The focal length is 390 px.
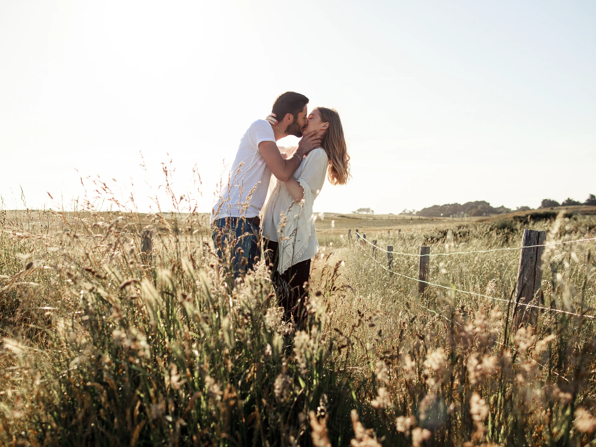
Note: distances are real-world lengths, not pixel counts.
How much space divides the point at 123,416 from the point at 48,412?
1.29 ft

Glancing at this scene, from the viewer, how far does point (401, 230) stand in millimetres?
16476

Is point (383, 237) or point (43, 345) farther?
point (383, 237)

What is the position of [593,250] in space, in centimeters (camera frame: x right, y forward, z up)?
(461, 618, -41)

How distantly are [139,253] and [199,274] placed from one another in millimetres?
607

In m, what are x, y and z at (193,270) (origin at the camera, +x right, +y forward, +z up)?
(-0.49, 1.82, -0.22)

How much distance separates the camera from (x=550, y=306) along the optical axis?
11.3 ft

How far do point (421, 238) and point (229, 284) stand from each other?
11.5 m

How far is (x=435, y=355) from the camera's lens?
1578 millimetres

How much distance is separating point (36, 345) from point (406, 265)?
6.75m

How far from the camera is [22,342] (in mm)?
2590

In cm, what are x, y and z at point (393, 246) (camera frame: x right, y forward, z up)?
(278, 1142, -67)

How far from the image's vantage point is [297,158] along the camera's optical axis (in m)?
3.25

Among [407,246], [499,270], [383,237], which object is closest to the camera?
[499,270]

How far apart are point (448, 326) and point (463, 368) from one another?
1.68 feet

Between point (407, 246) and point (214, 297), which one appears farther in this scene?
point (407, 246)

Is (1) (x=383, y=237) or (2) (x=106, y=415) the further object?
(1) (x=383, y=237)

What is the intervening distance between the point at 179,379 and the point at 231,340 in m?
0.27

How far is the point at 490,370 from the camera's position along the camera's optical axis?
1.56m

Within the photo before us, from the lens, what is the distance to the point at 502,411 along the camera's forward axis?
6.11 feet

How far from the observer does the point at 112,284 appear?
2083mm

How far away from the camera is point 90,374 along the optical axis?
176 cm

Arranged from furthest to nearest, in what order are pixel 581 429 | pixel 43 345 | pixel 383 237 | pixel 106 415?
pixel 383 237
pixel 43 345
pixel 106 415
pixel 581 429
